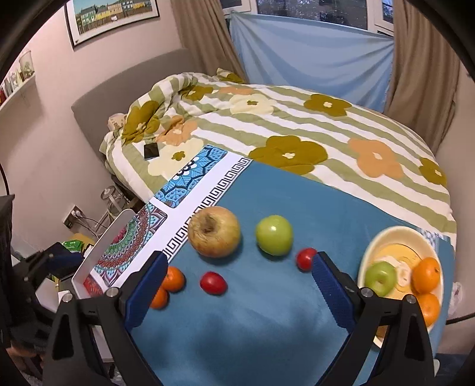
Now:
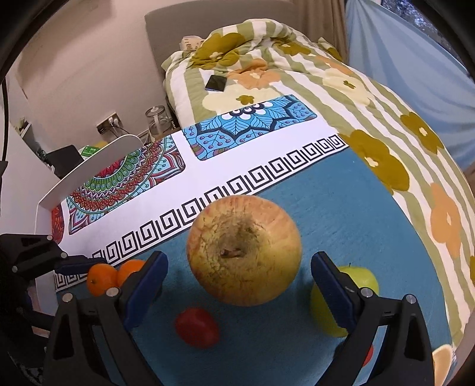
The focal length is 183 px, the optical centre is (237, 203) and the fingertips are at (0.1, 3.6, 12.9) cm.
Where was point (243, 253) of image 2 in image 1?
[213, 228]
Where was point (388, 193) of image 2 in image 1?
[295, 175]
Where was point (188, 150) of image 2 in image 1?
[164, 206]
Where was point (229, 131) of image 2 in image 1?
[181, 186]
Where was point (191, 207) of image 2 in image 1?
[181, 232]
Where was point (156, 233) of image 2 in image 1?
[169, 253]
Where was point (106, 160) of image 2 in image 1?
[114, 231]
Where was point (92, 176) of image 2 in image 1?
[109, 245]
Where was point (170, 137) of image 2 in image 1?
[149, 203]
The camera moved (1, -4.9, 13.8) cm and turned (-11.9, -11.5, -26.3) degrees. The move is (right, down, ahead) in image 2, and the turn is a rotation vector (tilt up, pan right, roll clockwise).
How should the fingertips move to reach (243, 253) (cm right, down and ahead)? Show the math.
Same point in image 1: (213, 228)
Lens distortion: small
Without the rotation = (213, 228) rotated by (11.9, 11.5, 26.3) degrees = (249, 186)
Parallax in y = 186 - 253 = -67 px
Pixels from centre = 186 - 203 = -17 px
Depth = (focal length * move down - pixels from centre * move ahead) / parallax = (183 * (-4.9) - (-17) * 13.8) / (-67) = (-896.7 - (-234.6)) / (-67) = -662.1 / (-67) = 9.9 cm
Right of the camera = (x - centre x) * depth / focal length = (243 - 237) * 9.9 / 183 = 0.3 cm
Down from the camera = (y - centre y) * depth / focal length = (253 - 203) * 9.9 / 183 = 2.7 cm
From the fingertips = (right, down, depth) - fingertips = (0.3, 2.7, 9.9) - (0.1, 3.6, 12.9) = (0.2, -0.9, -3.0) cm
Would closing now pinch that exact spot? maybe
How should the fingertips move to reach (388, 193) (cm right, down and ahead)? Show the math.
Same point in image 1: (295, 175)
Lens distortion: too large to triangulate
Depth: about 16.6 cm
Right of the camera: about 18.4 cm
Down from the camera: about -1.2 cm
From the fingertips = (right, down, depth) - fingertips = (18.4, -1.2, 16.6) - (0.1, 3.6, 12.9) = (18.3, -4.8, 3.7) cm
Would closing now pinch that exact spot? no
